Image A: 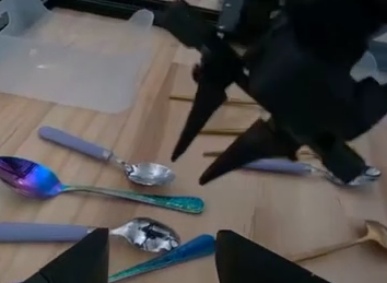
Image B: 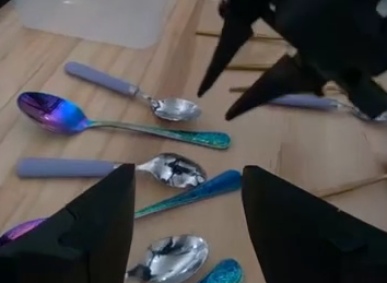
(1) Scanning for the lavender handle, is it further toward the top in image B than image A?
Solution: Yes
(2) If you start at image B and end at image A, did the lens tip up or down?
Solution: Up
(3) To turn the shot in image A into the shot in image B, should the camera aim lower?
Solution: Yes
